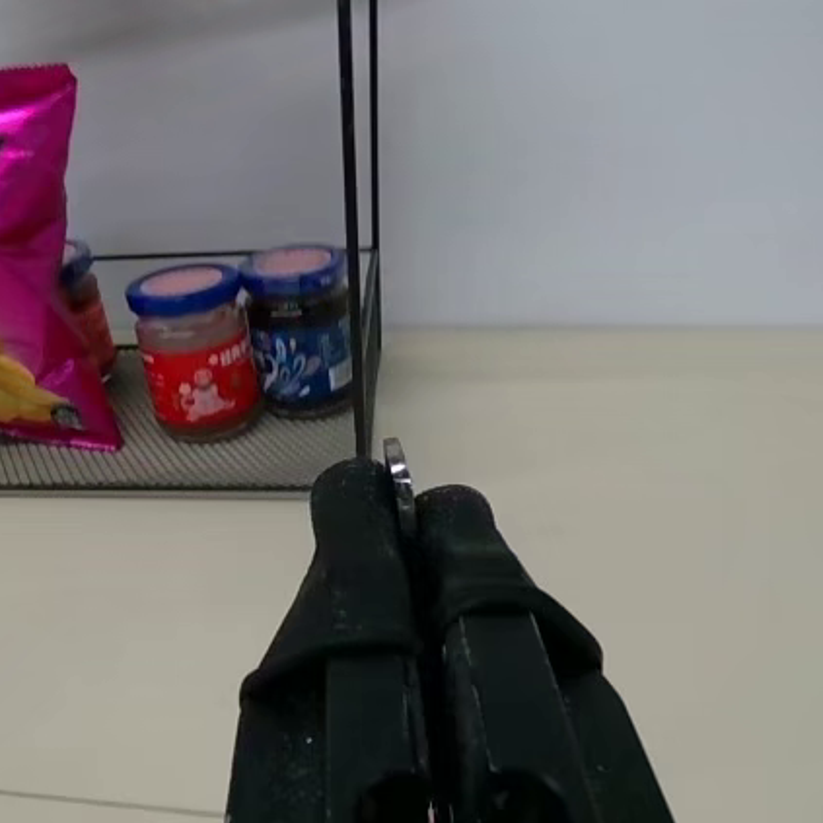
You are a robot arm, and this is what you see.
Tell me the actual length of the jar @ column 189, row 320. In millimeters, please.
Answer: 92mm
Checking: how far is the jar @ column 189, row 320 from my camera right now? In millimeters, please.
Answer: 382mm
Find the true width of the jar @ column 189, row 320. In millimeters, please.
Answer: 55mm
